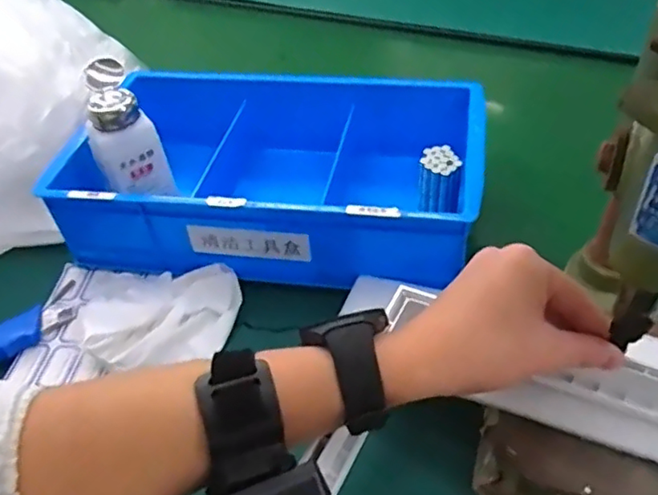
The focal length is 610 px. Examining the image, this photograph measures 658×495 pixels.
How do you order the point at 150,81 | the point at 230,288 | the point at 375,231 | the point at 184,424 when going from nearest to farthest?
the point at 184,424
the point at 375,231
the point at 230,288
the point at 150,81

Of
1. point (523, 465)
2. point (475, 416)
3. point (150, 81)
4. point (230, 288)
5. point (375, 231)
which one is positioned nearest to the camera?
point (523, 465)

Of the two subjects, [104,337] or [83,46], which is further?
[83,46]

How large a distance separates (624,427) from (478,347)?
118mm

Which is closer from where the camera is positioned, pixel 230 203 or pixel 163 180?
pixel 230 203

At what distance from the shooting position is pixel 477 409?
400mm

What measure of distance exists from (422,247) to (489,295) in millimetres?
127

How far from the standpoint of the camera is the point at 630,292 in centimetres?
31.4

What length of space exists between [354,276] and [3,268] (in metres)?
0.341

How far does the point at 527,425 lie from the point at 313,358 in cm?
15.8

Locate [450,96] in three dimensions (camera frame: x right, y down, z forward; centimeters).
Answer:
(11.3, -14.0, 56.3)

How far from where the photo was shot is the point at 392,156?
598 mm

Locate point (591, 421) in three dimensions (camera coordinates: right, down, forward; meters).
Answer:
(0.154, 0.102, 0.356)

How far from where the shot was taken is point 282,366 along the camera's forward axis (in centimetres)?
29.5

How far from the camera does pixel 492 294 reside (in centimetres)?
32.0

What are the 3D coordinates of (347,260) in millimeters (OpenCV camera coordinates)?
(14, 10, 471)

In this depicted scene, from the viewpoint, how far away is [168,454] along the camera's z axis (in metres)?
0.278

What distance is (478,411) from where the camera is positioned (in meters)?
0.400

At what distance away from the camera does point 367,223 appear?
44.4 cm

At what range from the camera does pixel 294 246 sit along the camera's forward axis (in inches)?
18.69

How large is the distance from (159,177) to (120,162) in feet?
0.132

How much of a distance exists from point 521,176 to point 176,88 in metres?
0.721

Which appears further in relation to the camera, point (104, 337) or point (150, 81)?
point (150, 81)
